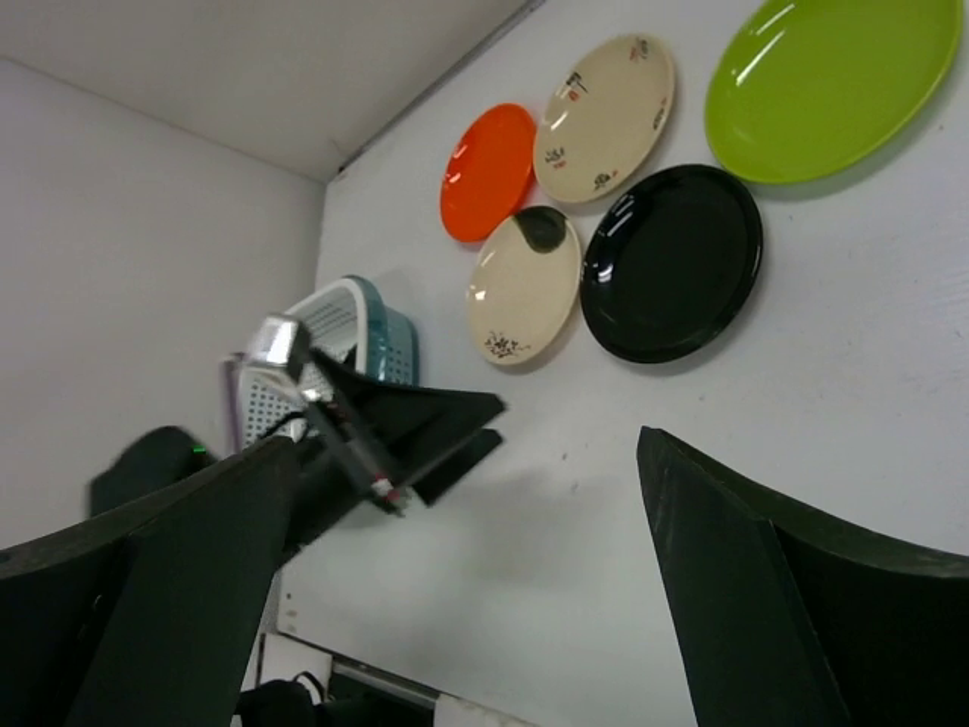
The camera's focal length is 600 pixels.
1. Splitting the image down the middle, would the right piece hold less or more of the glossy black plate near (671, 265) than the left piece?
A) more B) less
A
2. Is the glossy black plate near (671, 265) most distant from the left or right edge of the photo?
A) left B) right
A
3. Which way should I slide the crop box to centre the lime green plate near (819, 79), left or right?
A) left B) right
B
